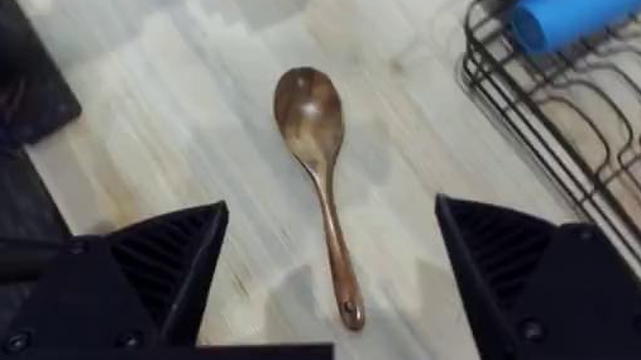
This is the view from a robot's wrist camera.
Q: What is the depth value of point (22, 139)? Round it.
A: 0.48m
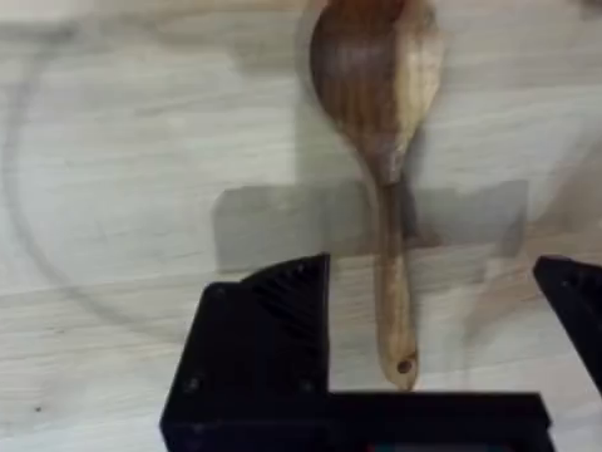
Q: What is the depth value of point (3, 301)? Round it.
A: 0.26m
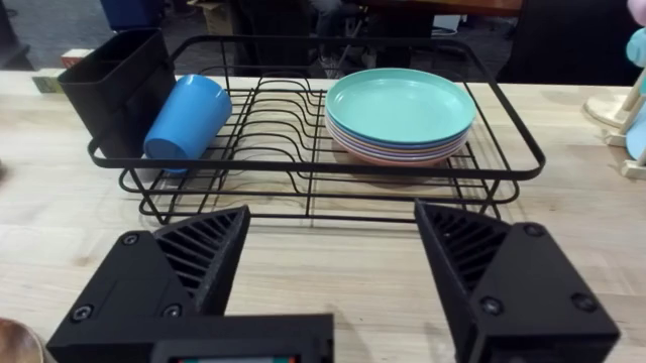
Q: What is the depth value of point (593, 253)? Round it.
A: 0.35m
